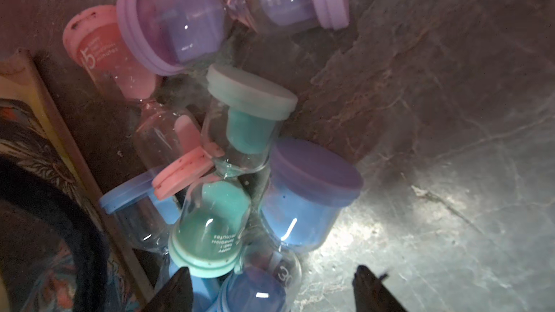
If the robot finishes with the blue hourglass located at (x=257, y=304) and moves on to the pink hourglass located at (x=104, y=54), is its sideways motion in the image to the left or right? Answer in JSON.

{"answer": "left"}

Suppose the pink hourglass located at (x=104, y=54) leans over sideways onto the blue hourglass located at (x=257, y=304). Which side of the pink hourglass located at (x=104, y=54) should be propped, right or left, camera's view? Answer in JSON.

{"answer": "right"}

